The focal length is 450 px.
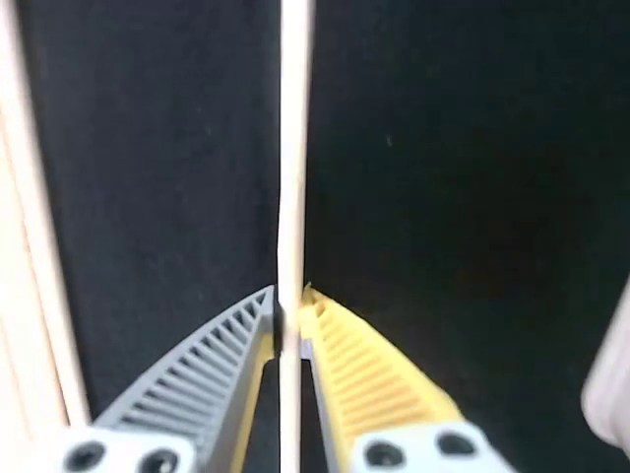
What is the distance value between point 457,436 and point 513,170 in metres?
0.061

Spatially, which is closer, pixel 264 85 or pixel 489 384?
pixel 264 85

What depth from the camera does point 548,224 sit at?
0.360 feet

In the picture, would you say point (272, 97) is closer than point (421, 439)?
No

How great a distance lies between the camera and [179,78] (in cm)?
9.8

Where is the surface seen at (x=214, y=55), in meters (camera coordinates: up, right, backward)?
(0.037, -0.019, -0.095)

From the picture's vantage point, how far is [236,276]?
0.389ft

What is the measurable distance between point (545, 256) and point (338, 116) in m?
0.064

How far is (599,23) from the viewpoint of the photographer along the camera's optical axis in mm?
91

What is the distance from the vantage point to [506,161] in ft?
0.339

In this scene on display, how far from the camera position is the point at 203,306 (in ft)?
0.405

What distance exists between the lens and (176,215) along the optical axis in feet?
0.364

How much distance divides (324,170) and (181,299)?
53 mm

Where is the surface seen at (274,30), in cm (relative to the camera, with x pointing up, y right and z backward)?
(4.2, -0.6, -9.4)

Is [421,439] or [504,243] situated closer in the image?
[421,439]

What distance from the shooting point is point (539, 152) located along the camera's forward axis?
103 millimetres

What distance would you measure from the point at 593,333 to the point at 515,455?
0.049 meters
